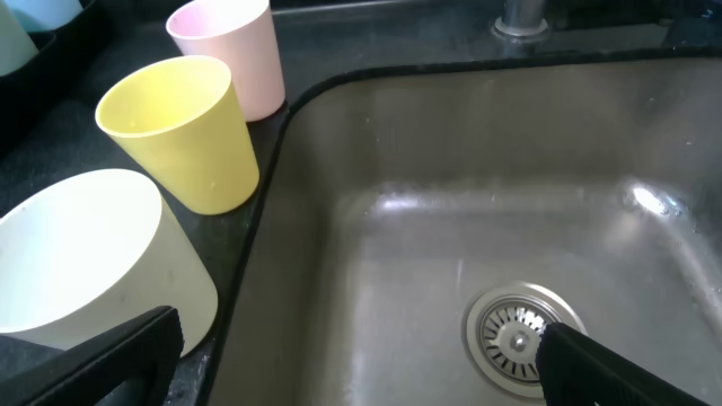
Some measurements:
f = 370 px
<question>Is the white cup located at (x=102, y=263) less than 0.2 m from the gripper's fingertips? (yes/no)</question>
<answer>yes</answer>
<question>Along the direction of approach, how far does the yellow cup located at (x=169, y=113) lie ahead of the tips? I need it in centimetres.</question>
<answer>17.0 cm forward.</answer>
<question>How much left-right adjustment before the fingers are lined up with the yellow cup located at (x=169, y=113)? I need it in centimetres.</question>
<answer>13.0 cm left.</answer>
